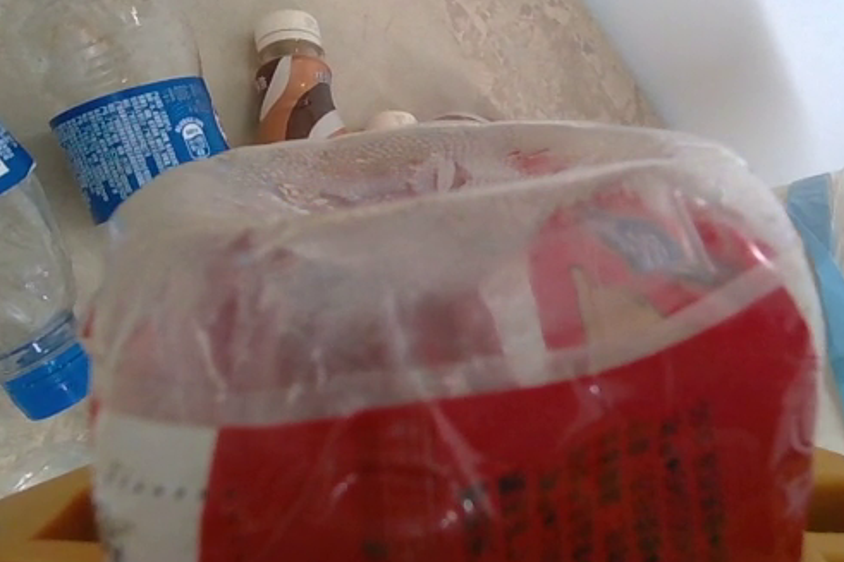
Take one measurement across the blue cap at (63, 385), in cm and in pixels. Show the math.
Physical size ≈ 1.8 cm
Edge pixels: (41, 363), (80, 402)
Size in pixels = √((80 - 41)² + (402 - 363)²) = 55 px
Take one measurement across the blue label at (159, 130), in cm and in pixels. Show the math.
Physical size ≈ 5.3 cm
Edge pixels: (74, 171), (211, 107)
Size in pixels = √((211 - 74)² + (171 - 107)²) = 151 px
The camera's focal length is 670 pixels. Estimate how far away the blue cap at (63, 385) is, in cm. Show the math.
Depth = focal length × physical size / size in pixels = 670 × 1.8 / 55 = 21.9 cm
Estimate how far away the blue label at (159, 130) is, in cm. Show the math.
Depth = focal length × physical size / size in pixels = 670 × 5.3 / 151 = 23.5 cm
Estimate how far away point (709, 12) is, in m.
0.68
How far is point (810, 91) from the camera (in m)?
0.73
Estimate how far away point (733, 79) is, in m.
0.74
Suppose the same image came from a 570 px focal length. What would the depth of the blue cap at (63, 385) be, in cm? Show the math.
Depth = focal length × physical size / size in pixels = 570 × 1.8 / 55 = 18.7 cm
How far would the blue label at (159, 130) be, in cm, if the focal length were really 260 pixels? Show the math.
Depth = focal length × physical size / size in pixels = 260 × 5.3 / 151 = 9.1 cm
